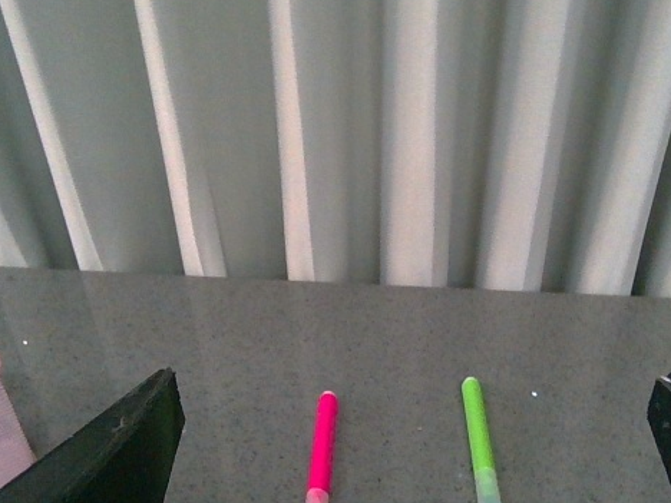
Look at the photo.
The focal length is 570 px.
Input: farther from camera: the point at (136, 426) or the point at (577, 37)?
Output: the point at (577, 37)
Input: How far is it from the point at (459, 35) over to the point at (648, 305)?
Output: 34.4 centimetres
Input: Work out whether the point at (459, 35) or the point at (648, 305) is the more distant one.
Output: the point at (648, 305)
Input: depth of the point at (405, 209)
Output: 59.7 centimetres
Input: Distance from camera to the point at (339, 358): does it exceed 100 centimetres? Reply YES or NO.
Output: NO
Input: Based on this photo, what's the distance between the point at (339, 358) and the point at (136, 426)?
Output: 45.2 centimetres
